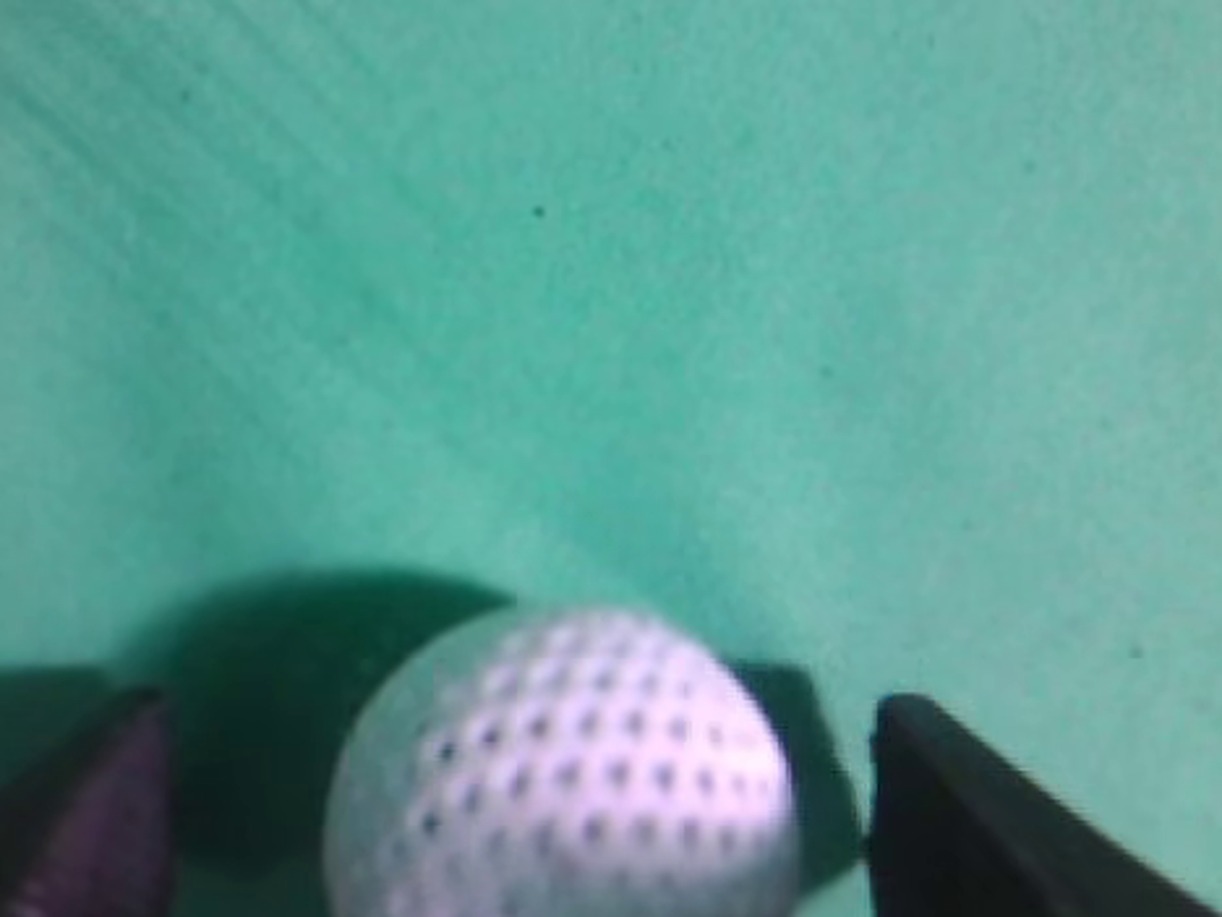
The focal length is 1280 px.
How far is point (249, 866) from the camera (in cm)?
13.5
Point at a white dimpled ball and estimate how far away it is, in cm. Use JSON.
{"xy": [560, 821], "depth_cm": 10.2}
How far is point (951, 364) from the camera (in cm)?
14.7
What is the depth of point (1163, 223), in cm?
14.8
